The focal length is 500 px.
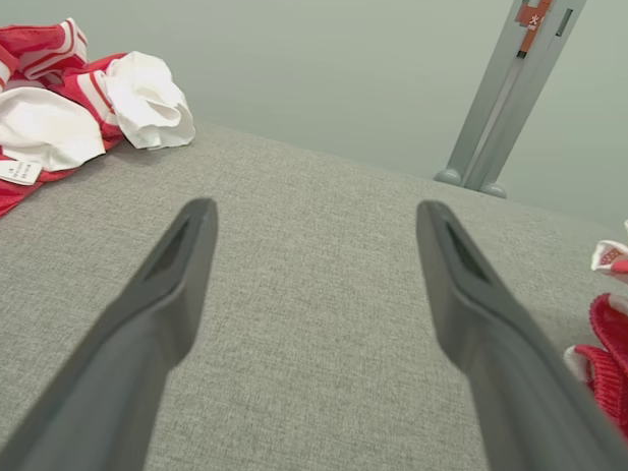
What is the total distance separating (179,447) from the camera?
8.11 inches

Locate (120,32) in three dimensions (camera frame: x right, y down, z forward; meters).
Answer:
(-0.283, -0.299, 0.693)

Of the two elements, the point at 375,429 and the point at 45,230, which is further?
the point at 45,230

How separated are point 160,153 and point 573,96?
1.846 feet

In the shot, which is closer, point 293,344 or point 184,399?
point 184,399

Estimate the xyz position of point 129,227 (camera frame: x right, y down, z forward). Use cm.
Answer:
(-11.1, -0.5, 29.7)

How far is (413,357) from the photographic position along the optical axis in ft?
0.863

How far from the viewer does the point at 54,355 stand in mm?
224

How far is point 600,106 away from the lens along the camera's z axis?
662 millimetres

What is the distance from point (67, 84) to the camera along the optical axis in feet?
1.142

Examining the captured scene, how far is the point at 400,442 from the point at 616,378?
111mm

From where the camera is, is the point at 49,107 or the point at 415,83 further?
the point at 415,83

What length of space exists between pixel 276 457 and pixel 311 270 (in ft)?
0.373

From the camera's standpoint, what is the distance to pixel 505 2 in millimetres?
608

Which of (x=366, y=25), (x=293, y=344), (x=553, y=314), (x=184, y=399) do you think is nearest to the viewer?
(x=184, y=399)

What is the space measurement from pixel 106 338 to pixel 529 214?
16.33 inches

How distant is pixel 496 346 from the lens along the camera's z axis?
0.242ft

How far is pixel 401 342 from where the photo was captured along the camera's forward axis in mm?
270

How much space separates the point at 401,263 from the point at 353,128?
454 millimetres

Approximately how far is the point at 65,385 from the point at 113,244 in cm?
23.2

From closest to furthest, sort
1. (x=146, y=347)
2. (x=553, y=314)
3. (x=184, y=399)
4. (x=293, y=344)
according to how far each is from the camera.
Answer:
1. (x=146, y=347)
2. (x=184, y=399)
3. (x=293, y=344)
4. (x=553, y=314)

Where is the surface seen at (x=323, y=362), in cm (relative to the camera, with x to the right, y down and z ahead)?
(0.5, 6.2, 25.0)

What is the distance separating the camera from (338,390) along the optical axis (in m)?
0.240
